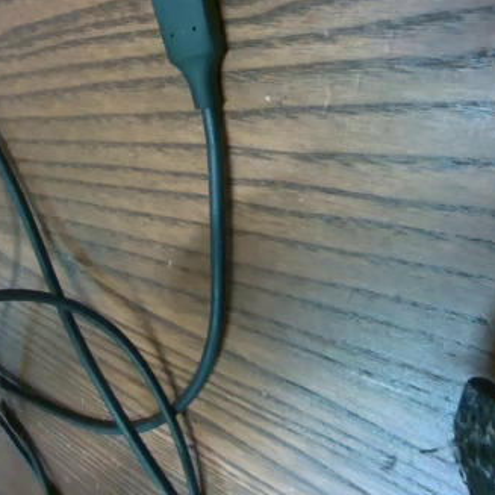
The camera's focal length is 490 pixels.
Query: How far is the plug displaced sideways from the gripper fingers in centimetres?
Result: left 0.7 cm
Query: The plug: how far in front of the fingers, along the direction the hand points in centimetres?
Result: 4.8 cm
